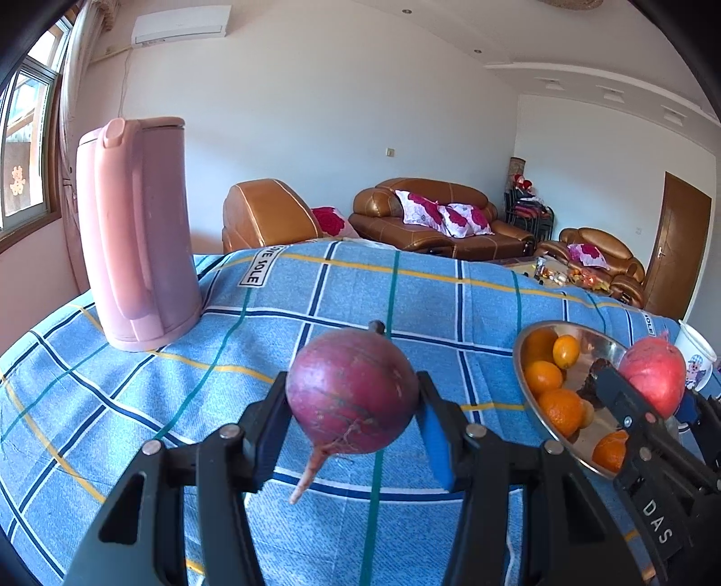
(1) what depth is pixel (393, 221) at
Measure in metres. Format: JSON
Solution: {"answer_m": 2.25}
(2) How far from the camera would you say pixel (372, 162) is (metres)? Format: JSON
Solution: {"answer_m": 2.47}
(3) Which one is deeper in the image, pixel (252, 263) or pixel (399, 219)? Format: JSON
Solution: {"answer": "pixel (399, 219)"}
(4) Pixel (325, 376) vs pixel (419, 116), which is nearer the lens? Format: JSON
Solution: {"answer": "pixel (325, 376)"}
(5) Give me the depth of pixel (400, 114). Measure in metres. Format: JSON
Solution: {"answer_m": 2.34}
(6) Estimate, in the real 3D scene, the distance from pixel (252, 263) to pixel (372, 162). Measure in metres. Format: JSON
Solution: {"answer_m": 2.57}
